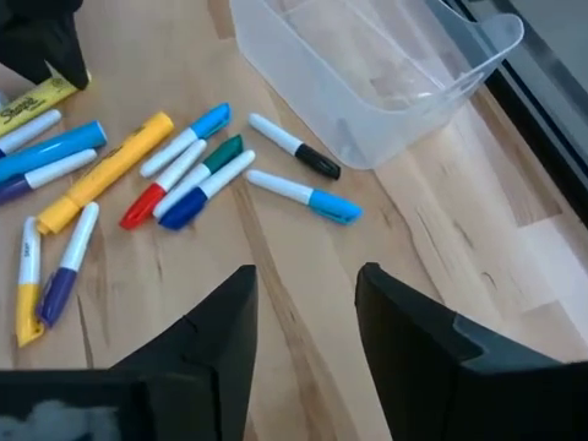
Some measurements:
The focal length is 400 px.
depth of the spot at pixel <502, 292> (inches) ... 11.0
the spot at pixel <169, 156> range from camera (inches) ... 11.6
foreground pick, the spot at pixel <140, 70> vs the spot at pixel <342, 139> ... spot at pixel <342, 139>
